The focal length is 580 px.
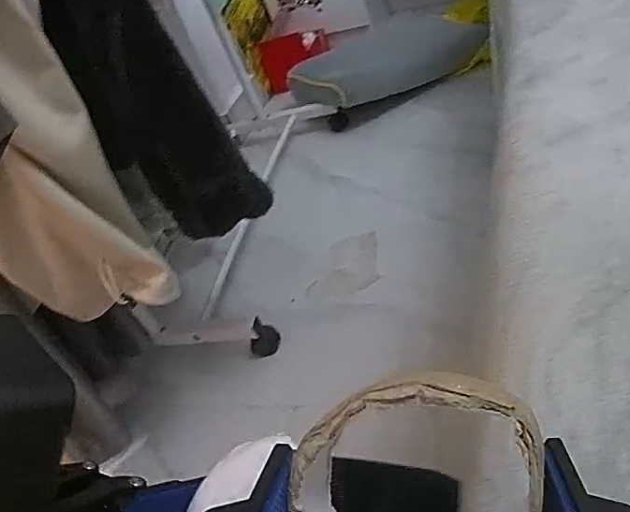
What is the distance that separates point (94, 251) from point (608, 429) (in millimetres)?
538

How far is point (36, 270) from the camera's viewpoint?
610 millimetres

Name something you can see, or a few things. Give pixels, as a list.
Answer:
- flimsy cardboard tape ring (419, 497)

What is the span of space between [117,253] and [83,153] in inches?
4.49

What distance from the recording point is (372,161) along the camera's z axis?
47.11 inches

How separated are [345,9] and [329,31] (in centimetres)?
8.6

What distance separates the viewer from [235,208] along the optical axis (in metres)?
0.65

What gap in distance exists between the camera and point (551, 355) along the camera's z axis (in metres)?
0.23

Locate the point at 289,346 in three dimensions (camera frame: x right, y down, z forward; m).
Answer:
(-0.041, 0.141, 0.896)

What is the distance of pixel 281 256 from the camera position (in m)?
1.07

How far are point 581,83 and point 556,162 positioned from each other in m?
0.10

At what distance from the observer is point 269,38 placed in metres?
1.58

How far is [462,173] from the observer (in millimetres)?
1058

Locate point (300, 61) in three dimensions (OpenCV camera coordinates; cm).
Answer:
(-5.2, -54.1, 154.4)

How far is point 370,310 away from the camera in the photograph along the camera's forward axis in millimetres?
888

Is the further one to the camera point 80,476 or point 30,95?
point 30,95

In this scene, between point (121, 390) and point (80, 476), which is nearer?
point (80, 476)

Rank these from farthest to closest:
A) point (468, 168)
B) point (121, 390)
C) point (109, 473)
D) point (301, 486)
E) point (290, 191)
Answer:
point (290, 191), point (468, 168), point (121, 390), point (109, 473), point (301, 486)
